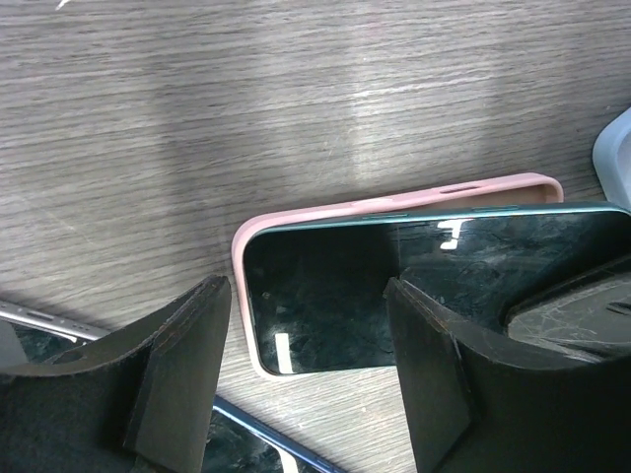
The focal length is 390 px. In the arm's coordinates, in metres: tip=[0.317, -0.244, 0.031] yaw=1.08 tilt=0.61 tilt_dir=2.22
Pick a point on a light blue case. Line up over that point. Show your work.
Light blue case: pixel (612, 147)
Going straight down, the gripper lands at: (306, 283)
Offset right in the image ≈ 0.147 m
Offset up in the image ≈ 0.049 m
Image right, in the arm's axes = (cos(yaw), sin(yaw)) = (cos(1.08), sin(1.08)) = (0.471, 0.882)
Image up, in the arm's axes = (-sin(yaw), cos(yaw)) = (-0.882, 0.471)
Move = offset right × image right + offset up × image up = 0.147 × (0.471, 0.882) + 0.049 × (-0.882, 0.471) = (0.026, 0.153) m
New position = tip + move = (0.317, -0.244) + (0.026, 0.153) = (0.343, -0.091) m
Length of the move = √(0.026² + 0.153²) = 0.155 m
Lined up to begin with (within 0.02 m)? 0.155 ≥ 0.02, so no
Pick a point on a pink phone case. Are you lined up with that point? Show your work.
Pink phone case: pixel (528, 187)
Going straight down, the gripper lands at: (306, 283)
Offset right in the image ≈ 0.104 m
Offset up in the image ≈ 0.032 m
Image right, in the arm's axes = (cos(yaw), sin(yaw)) = (cos(1.08), sin(1.08)) = (0.471, 0.882)
Image up, in the arm's axes = (-sin(yaw), cos(yaw)) = (-0.882, 0.471)
Move = offset right × image right + offset up × image up = 0.104 × (0.471, 0.882) + 0.032 × (-0.882, 0.471) = (0.021, 0.107) m
New position = tip + move = (0.317, -0.244) + (0.021, 0.107) = (0.338, -0.137) m
Length of the move = √(0.021² + 0.107²) = 0.109 m
Lined up (within 0.02 m)? 0.109 ≥ 0.02, so no
